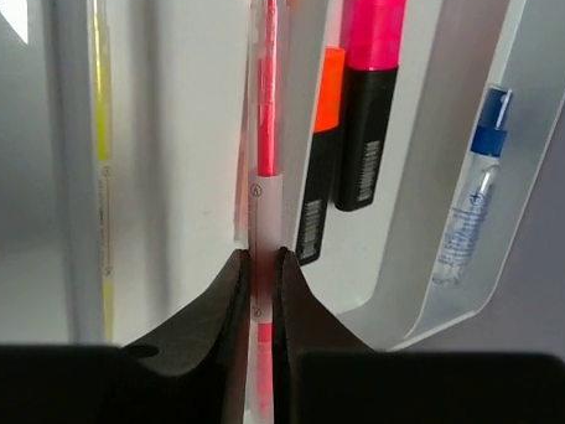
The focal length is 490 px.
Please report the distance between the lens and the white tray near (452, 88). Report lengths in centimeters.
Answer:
It's roughly 24.4 centimeters from the lens.
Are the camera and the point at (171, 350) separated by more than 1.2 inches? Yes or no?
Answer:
yes
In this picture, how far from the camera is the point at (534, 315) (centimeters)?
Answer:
It's roughly 31.2 centimeters from the lens.
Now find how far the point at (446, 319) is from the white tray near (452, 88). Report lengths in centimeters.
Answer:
Roughly 15.0 centimeters.
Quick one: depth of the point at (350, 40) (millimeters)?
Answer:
Roughly 209 millimeters.
